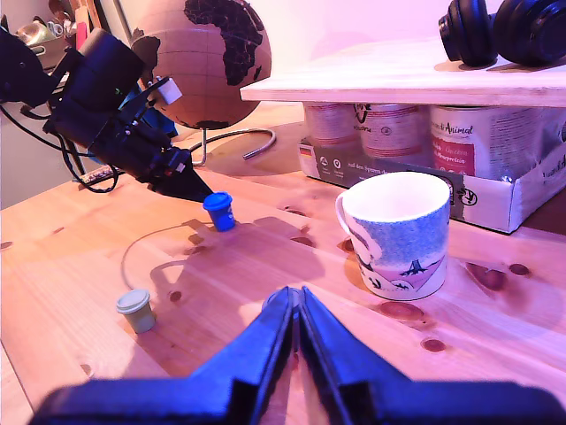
[request] In a per-half count of items, which half's total, left or right, does the mug located at 408,235 add to?
[reply] right
[request] Turned upside down by a half turn, would the image show the can located at 488,142 in its left half?
[reply] yes
